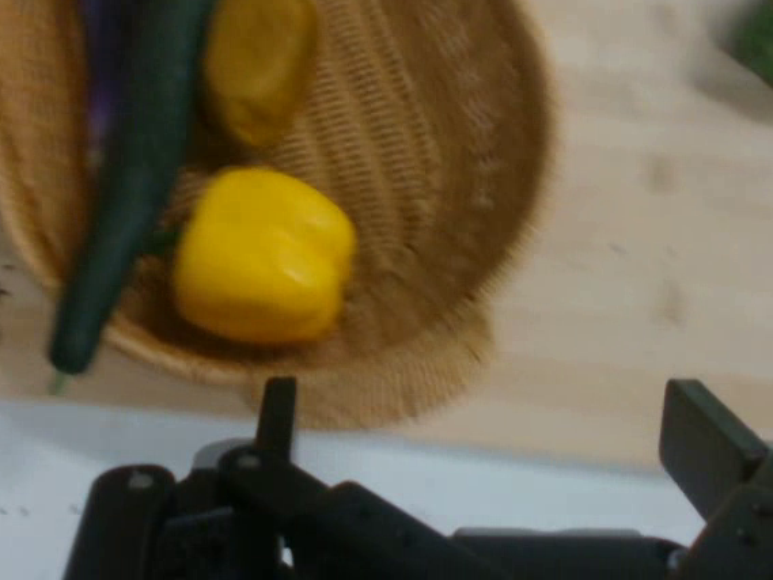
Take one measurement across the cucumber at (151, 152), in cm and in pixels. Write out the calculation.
Physical size ≈ 3.4 cm
Opposite edges: (110, 141), (184, 161)
Size in pixels = √((184 − 110)² + (161 − 141)²) = 77 px
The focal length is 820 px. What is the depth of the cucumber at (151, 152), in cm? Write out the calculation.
Depth = focal length × physical size / size in pixels = 820 × 3.4 / 77 = 36.2 cm
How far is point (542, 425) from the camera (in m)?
0.40
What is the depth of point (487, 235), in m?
0.40
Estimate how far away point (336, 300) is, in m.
0.37
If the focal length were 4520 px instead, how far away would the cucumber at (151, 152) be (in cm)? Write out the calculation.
Depth = focal length × physical size / size in pixels = 4520 × 3.4 / 77 = 199.6 cm
